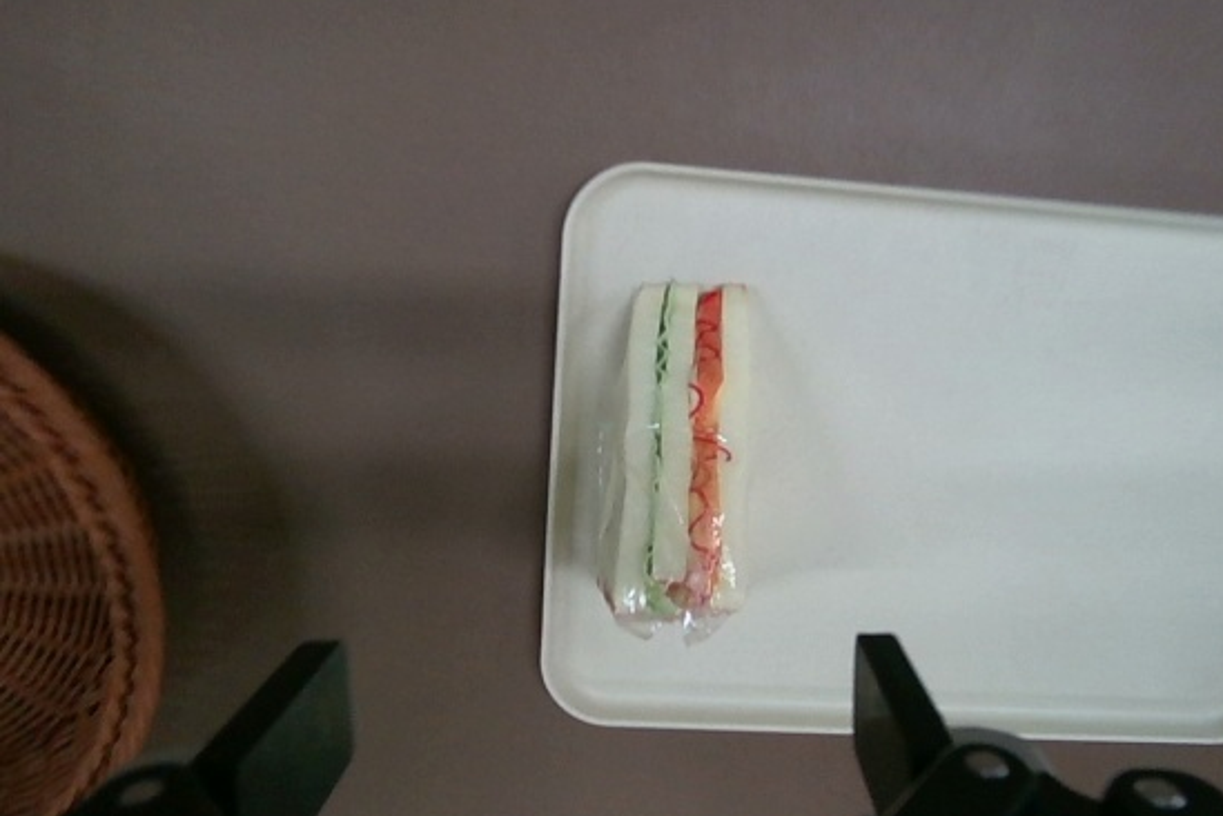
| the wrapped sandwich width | 5.3 cm |
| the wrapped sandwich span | 14.4 cm |
